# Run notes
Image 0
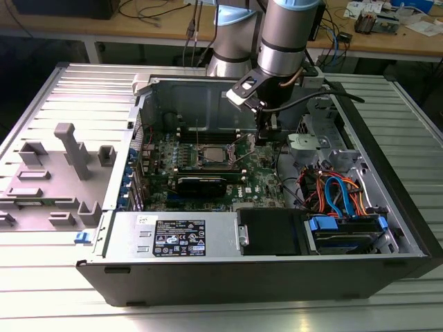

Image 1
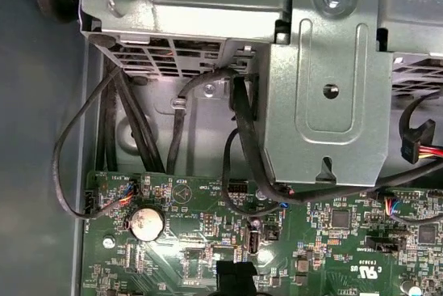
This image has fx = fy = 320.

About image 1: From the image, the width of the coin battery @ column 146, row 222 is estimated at 22 millimeters.
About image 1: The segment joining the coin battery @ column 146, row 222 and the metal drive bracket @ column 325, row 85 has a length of 131 millimeters.
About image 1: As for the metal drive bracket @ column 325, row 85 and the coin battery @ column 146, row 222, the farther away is the coin battery.
